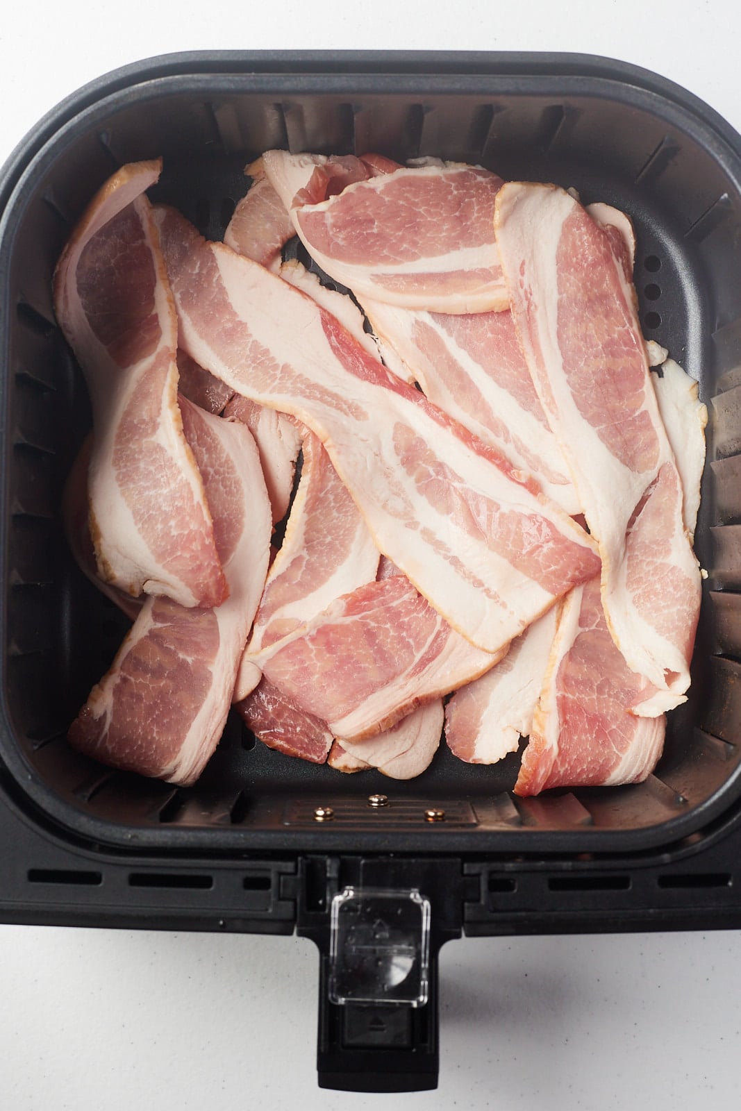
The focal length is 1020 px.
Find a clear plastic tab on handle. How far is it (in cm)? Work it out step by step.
Pixel: (379, 947)
Opposite edges: (379, 1003), (380, 890)
Apparent size = sqrt((380 - 379)^2 + (1003 - 890)^2) = 113 px
True size ≈ 3.3 cm
Distance from the camera = focal length * true size / apparent size = 1020 * 3.3 / 113 = 29.8 cm
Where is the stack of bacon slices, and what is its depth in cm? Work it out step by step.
Pixel: (401, 475)
Opposite edges: (72, 236), (677, 703)
Apparent size = sqrt((677 - 72)^2 + (703 - 236)^2) = 764 px
True size ≈ 28.3 cm
Distance from the camera = focal length * true size / apparent size = 1020 * 28.3 / 764 = 37.8 cm
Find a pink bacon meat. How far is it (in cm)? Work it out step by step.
Pixel: (607, 427)
Opposite edges: (540, 187), (678, 703)
Apparent size = sqrt((678 - 540)^2 + (703 - 187)^2) = 534 px
True size ≈ 19.6 cm
Distance from the camera = focal length * true size / apparent size = 1020 * 19.6 / 534 = 37.4 cm
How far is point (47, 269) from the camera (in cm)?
35.3
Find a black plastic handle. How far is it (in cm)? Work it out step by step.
Pixel: (378, 1041)
Opposite edges: (319, 1038), (437, 1044)
Apparent size = sqrt((437 - 319)^2 + (1044 - 1038)^2) = 118 px
True size ≈ 3.4 cm
Distance from the camera = focal length * true size / apparent size = 1020 * 3.4 / 118 = 29.4 cm
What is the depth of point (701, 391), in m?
0.396
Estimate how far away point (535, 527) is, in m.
0.370
